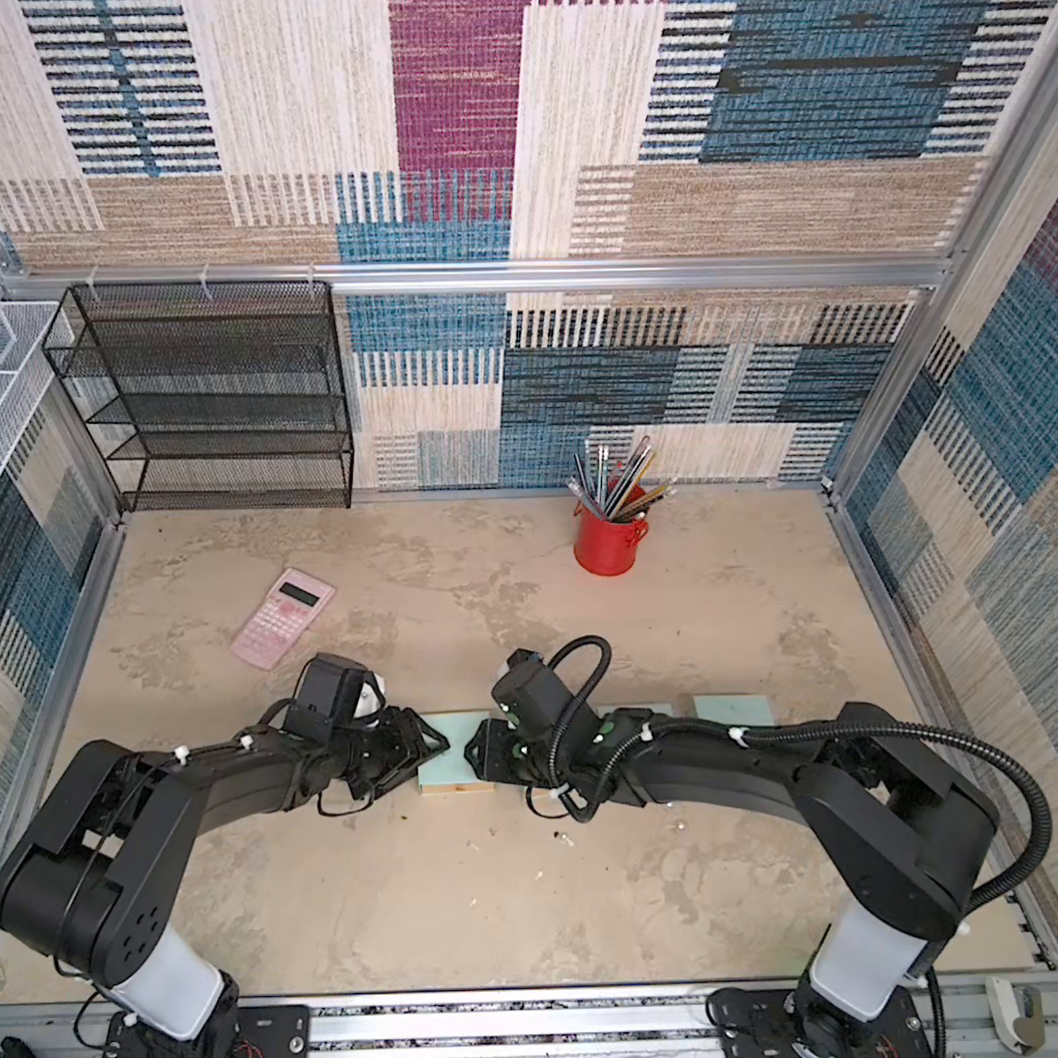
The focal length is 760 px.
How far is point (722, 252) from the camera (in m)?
0.962
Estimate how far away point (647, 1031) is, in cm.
77.0
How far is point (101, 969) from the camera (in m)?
0.443
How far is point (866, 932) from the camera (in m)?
0.557
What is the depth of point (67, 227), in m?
0.913
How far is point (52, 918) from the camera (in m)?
0.456
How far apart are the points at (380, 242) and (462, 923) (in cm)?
80.6
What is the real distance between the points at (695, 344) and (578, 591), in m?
0.387
